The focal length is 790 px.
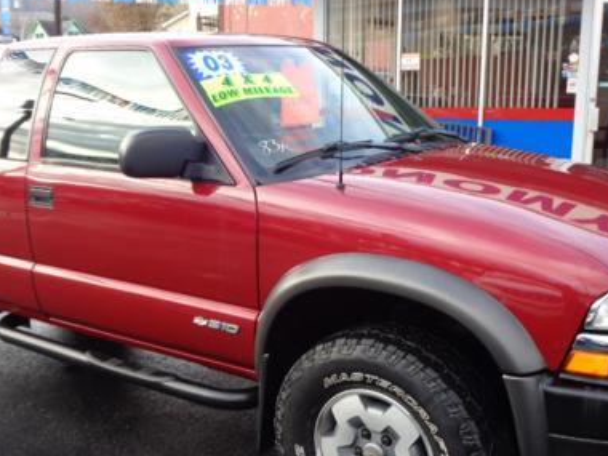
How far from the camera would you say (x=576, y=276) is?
2396 mm

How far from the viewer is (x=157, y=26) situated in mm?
31526

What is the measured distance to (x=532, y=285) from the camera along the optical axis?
95.3 inches

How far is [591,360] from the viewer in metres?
2.40

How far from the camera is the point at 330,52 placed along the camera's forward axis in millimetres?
3991

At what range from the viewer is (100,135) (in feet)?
11.3

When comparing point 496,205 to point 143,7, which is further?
point 143,7

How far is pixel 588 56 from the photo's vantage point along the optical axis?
8.74 metres

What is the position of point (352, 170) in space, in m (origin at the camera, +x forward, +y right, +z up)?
(3.09, 0.19, 0.22)

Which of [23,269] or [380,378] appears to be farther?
[23,269]

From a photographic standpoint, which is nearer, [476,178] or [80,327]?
[476,178]

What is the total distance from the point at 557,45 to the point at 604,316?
24.2ft

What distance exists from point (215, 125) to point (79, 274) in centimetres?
96

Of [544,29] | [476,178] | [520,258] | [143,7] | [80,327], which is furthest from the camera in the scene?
[143,7]

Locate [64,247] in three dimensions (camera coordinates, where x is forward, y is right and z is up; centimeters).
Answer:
(348, -106, -8)

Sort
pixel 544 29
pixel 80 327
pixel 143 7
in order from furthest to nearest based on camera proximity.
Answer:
pixel 143 7 > pixel 544 29 > pixel 80 327

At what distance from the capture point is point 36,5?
3548cm

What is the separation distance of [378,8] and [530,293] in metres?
8.76

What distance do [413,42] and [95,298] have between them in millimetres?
7933

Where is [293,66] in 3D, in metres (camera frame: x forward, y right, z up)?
(3.60, -0.05, 0.73)

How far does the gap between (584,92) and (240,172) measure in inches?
270

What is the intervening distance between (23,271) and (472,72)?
7.46 meters

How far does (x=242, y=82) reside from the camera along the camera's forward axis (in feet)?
10.9
